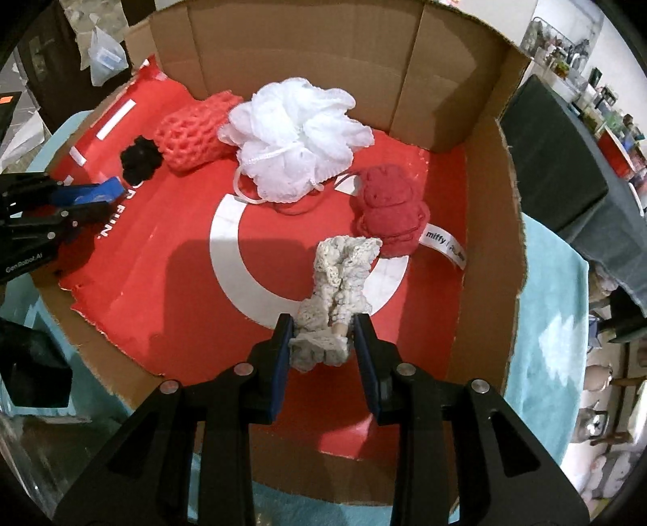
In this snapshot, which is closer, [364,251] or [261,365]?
[261,365]

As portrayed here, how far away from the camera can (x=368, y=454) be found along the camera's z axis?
105 millimetres

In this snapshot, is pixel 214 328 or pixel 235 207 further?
pixel 235 207

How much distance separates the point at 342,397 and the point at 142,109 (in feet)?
1.076

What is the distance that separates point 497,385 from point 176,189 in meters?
0.236

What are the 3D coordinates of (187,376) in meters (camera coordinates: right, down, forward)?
(-0.079, 0.069, 0.120)

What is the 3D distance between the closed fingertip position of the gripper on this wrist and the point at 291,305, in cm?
2.5

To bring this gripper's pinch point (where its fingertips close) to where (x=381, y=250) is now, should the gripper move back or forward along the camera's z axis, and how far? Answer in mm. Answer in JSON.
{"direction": "forward", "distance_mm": 20}

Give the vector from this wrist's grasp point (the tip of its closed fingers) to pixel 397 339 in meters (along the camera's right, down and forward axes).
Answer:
(0.044, 0.012, 0.009)

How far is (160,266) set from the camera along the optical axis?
148 millimetres

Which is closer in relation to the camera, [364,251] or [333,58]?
[364,251]

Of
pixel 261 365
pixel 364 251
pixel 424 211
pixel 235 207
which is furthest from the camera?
pixel 235 207

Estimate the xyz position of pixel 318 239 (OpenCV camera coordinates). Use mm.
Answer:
(-2, -12, 163)

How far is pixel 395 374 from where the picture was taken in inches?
2.71

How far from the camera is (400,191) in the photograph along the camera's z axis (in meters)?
0.145

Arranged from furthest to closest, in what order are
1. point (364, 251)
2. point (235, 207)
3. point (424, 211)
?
point (235, 207) > point (424, 211) > point (364, 251)

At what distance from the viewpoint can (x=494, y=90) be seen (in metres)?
0.120

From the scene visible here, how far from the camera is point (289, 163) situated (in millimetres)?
144

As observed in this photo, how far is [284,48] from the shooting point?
0.157 metres

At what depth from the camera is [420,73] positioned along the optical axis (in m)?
0.141

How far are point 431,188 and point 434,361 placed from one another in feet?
0.443

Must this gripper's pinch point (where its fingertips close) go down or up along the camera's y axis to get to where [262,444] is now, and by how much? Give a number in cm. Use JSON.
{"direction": "down", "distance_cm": 5.8}

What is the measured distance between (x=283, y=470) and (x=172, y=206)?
0.190 meters

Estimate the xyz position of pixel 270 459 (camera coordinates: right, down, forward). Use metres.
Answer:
(-0.024, 0.096, 0.088)

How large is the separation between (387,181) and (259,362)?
0.421 ft

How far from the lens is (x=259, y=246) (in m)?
0.158

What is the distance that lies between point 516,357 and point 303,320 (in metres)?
0.166
